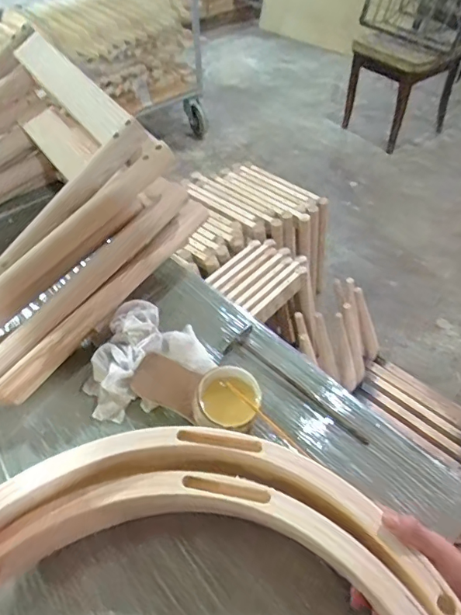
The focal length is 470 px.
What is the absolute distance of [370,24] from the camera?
2289 millimetres

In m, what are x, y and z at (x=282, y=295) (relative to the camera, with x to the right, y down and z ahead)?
(0.152, -0.035, 1.372)

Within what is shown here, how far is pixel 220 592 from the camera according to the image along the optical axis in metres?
0.481

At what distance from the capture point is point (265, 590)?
0.480 m

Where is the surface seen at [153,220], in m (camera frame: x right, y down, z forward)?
(-0.119, -0.135, 0.720)

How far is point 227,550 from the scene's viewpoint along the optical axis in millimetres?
507

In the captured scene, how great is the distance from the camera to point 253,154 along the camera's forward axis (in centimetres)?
264.5

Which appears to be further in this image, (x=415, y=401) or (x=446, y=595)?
(x=415, y=401)

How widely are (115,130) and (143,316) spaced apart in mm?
266

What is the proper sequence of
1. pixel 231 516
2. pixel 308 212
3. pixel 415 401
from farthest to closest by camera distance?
pixel 308 212, pixel 415 401, pixel 231 516

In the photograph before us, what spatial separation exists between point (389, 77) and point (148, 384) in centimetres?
248.0

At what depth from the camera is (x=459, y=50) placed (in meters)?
2.144

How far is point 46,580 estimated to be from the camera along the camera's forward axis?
489mm

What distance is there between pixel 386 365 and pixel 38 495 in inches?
36.75

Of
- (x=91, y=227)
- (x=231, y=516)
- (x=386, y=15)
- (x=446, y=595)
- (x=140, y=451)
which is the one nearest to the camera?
(x=446, y=595)

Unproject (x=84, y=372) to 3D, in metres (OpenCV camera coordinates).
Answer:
(-0.204, 0.091, 0.655)

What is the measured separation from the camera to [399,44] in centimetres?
228.3

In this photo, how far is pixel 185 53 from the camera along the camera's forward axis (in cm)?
242.6

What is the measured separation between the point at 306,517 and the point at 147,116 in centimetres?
250.5

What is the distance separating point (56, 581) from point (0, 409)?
0.776ft

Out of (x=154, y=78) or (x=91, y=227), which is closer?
(x=91, y=227)

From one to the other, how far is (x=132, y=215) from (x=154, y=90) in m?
2.073

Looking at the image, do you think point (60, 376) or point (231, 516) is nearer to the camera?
point (231, 516)
